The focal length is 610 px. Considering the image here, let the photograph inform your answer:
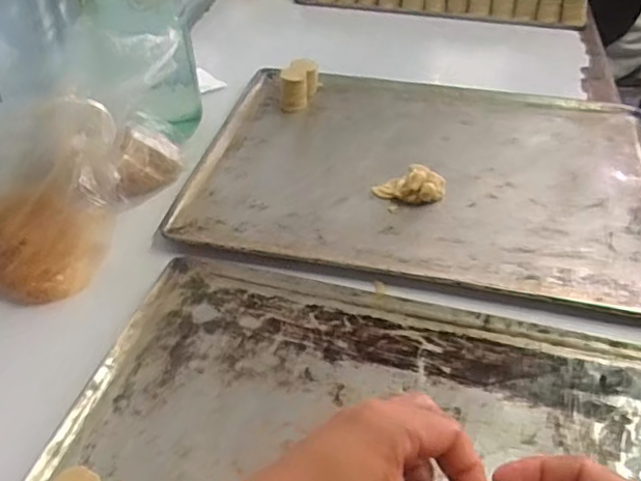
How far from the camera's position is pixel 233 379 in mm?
448

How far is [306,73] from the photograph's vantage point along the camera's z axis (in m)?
0.71

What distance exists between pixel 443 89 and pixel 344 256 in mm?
325

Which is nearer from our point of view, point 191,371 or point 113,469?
point 113,469

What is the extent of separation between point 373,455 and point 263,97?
1.790 feet

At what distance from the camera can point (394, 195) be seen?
0.60 metres

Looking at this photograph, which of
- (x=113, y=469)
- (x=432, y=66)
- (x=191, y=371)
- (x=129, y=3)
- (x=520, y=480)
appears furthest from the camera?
(x=432, y=66)

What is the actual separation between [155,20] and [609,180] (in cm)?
48.2

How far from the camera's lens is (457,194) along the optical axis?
23.76 inches

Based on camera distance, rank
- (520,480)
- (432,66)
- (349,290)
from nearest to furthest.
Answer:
(520,480), (349,290), (432,66)

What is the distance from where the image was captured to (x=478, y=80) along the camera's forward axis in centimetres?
108.1

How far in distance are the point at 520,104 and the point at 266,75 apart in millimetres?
316

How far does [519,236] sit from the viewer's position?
55.6cm

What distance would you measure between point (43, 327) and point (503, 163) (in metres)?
0.47

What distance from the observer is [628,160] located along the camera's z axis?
64.4 cm

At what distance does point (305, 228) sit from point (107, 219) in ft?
0.58

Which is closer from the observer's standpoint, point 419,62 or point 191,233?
point 191,233

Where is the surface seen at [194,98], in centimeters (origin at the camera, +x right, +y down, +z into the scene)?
(-14.2, -15.9, 68.6)

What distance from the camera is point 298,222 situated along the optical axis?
56.4 centimetres

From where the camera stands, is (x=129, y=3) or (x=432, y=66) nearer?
(x=129, y=3)

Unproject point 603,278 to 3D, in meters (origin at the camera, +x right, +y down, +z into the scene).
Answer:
(0.237, 0.032, 0.513)

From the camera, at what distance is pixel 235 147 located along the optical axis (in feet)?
2.15

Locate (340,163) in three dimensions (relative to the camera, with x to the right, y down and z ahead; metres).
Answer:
(0.021, -0.080, 0.629)
